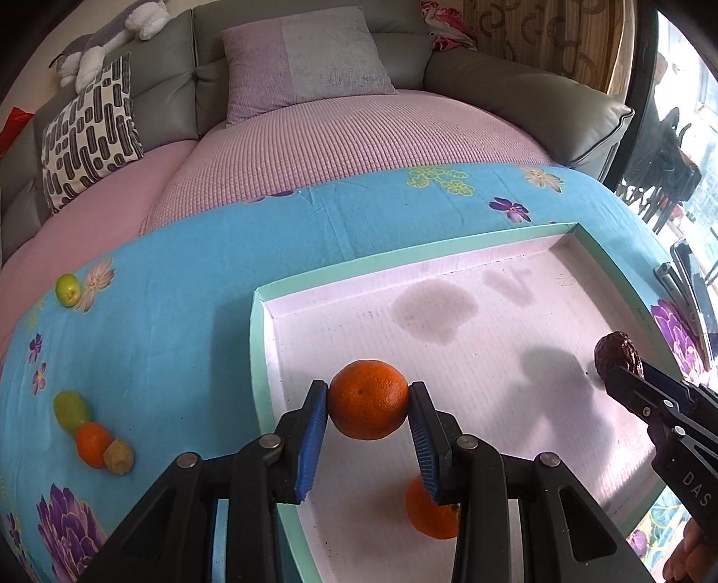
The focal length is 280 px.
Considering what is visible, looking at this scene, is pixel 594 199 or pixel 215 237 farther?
pixel 594 199

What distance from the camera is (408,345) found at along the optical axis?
171 millimetres

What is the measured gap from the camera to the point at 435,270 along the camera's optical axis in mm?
201

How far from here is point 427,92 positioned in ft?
2.185

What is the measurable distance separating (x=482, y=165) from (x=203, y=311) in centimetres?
36.6

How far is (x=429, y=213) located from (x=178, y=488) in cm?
26.9

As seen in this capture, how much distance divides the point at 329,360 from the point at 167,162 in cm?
67.6

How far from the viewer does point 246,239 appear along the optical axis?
244 mm

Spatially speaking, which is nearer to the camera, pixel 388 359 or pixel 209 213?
pixel 388 359

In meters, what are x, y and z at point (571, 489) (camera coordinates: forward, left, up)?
(0.043, -0.055, -0.050)

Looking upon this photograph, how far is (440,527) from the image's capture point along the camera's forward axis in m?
0.084

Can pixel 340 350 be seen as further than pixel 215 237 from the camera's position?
No

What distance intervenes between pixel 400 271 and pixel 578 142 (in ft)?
1.719

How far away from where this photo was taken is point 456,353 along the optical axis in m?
0.165

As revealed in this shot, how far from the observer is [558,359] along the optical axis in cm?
15.6

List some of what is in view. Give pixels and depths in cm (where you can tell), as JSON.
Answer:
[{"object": "date", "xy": [615, 355]}, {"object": "mint-rimmed white tray", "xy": [406, 266], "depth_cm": 19.2}, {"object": "orange tangerine", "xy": [368, 400], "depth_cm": 10.0}, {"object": "tan fruit", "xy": [118, 455]}, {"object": "small green fruit", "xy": [67, 288]}]

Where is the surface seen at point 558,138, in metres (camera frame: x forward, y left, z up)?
(0.394, -0.389, 0.315)

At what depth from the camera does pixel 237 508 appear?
0.146 feet
